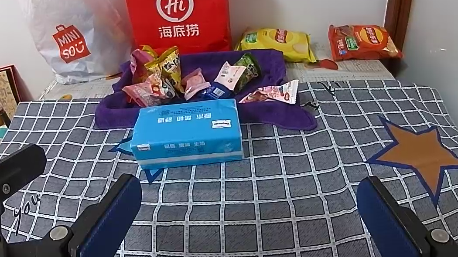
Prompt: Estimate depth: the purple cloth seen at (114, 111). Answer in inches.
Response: 17.0in

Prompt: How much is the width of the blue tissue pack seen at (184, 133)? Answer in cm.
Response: 9.2cm

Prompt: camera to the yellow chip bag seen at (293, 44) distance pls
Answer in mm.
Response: 632mm

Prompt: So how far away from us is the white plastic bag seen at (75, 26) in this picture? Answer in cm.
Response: 50.0cm

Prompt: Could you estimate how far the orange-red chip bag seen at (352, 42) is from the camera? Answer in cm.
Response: 63.9cm

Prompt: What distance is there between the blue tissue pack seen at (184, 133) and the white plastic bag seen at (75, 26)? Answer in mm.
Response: 398mm

